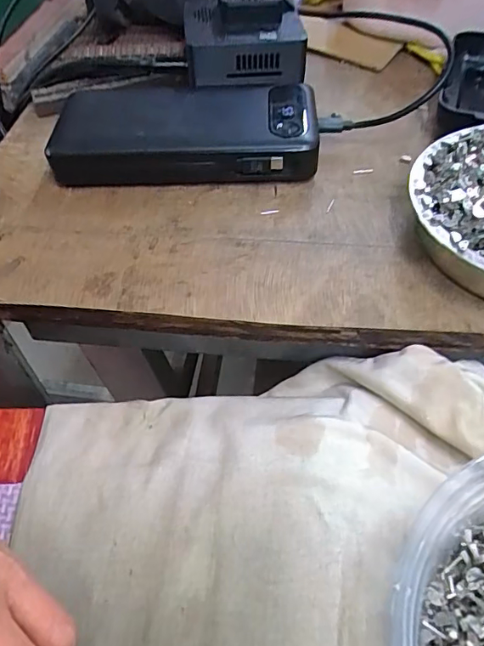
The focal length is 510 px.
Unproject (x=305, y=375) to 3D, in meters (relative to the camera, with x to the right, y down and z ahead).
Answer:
(0.034, 0.028, 0.276)

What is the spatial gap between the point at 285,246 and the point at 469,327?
0.315 ft

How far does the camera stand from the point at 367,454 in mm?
223

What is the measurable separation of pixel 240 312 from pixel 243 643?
0.432ft

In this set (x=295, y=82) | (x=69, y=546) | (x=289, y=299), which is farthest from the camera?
(x=295, y=82)

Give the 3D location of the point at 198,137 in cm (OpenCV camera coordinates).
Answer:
(-2.4, -10.2, 28.0)

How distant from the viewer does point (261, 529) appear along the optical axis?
0.203 metres

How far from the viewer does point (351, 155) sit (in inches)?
12.19

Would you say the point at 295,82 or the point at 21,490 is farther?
the point at 295,82

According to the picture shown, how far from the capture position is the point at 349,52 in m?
0.381

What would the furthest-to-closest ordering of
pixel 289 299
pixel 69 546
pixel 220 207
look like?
pixel 220 207 > pixel 289 299 > pixel 69 546

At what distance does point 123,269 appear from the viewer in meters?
0.259

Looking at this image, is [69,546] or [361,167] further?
[361,167]

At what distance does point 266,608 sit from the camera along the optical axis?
7.28 inches

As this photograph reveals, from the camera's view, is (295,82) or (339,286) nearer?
(339,286)

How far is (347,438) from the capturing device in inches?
8.94

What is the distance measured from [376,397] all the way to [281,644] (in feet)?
0.374

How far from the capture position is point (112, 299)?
24.8 centimetres

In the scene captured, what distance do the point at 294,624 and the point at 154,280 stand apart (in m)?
0.160

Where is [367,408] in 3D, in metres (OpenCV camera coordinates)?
(0.060, 0.041, 0.243)

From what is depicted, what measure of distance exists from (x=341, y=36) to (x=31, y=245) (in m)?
0.279

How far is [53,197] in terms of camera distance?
29.6 centimetres

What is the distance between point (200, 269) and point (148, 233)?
41 mm
